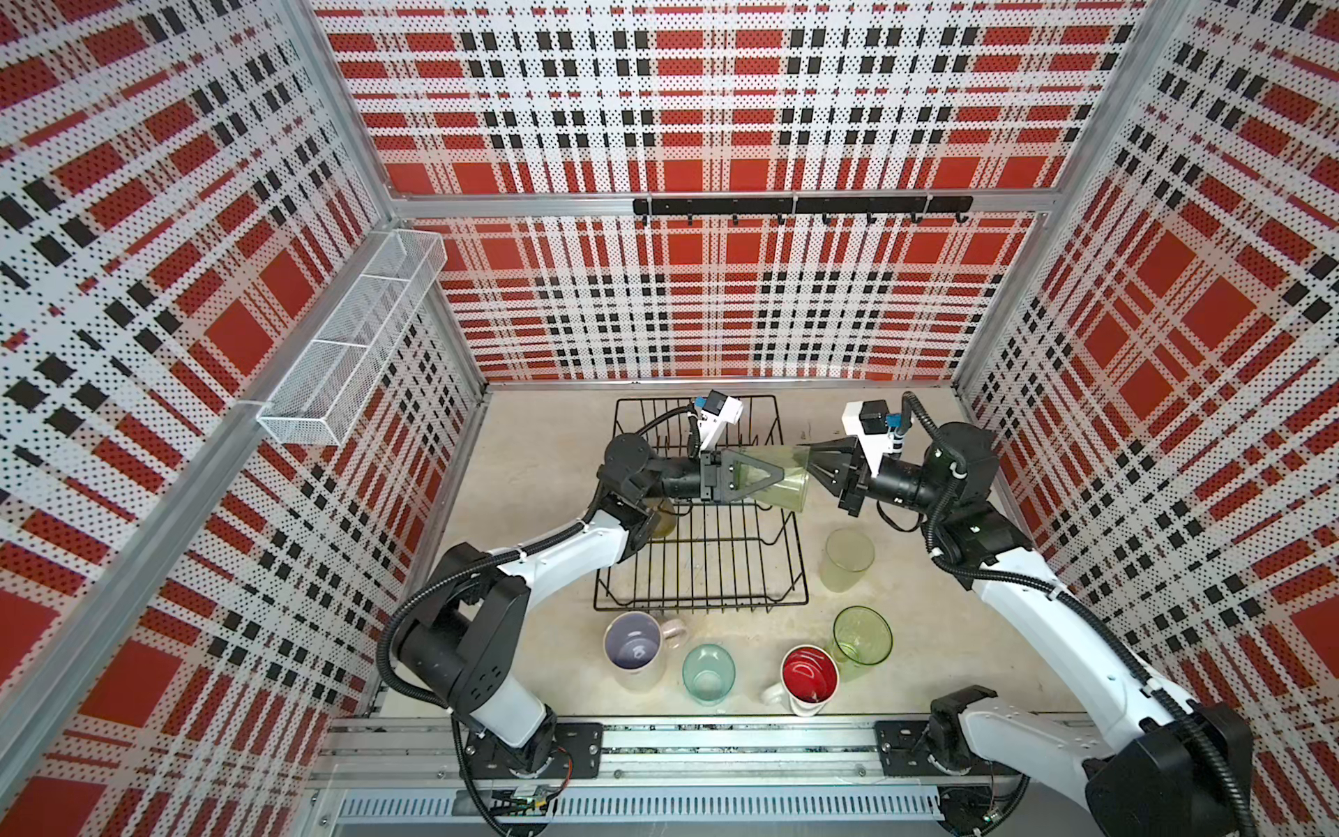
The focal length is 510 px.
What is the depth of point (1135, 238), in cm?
78.0
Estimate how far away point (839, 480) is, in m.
0.656
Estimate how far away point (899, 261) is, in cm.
103.8
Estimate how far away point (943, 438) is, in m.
0.562
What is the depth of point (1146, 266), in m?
0.764
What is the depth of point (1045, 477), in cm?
98.8
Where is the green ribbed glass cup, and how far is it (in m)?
(796, 461), 0.682 m
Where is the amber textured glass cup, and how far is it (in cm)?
(664, 525), 94.1 cm
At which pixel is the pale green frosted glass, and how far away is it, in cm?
(841, 568), 82.9 cm
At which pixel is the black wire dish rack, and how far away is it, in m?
(745, 554), 0.929 m
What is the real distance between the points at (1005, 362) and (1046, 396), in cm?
15.5
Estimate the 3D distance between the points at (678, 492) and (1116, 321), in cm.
75.4
